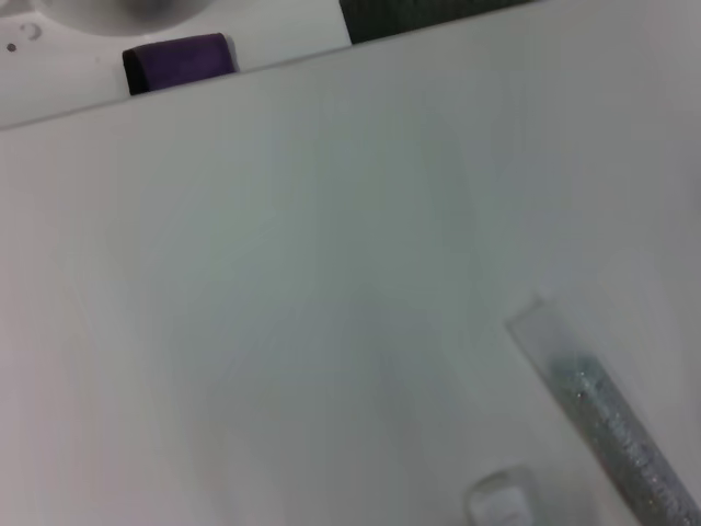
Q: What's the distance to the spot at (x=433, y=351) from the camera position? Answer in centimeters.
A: 18.7
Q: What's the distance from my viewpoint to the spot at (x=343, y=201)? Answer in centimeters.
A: 18.4
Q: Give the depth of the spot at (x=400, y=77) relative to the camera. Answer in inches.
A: 7.5
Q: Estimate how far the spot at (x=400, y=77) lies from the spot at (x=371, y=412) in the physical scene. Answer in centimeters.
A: 9.5
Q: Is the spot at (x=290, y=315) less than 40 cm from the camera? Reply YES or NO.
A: YES
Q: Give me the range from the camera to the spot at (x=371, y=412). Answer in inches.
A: 7.2
